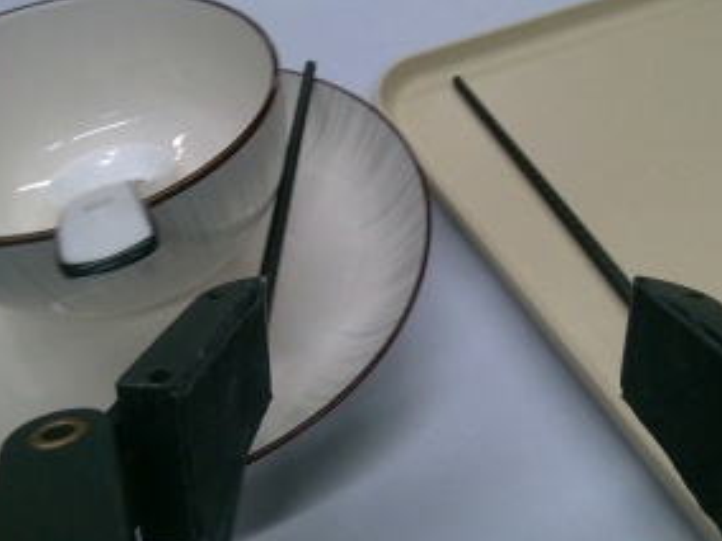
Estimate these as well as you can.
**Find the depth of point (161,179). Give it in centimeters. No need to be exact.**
Around 19 cm

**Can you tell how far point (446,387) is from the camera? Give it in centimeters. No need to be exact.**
Around 17 cm

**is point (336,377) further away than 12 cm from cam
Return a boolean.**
True

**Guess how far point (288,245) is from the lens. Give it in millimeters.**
Around 208 mm

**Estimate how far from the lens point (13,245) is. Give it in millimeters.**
Around 123 mm

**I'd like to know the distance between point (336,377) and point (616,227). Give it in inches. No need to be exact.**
Around 5 in

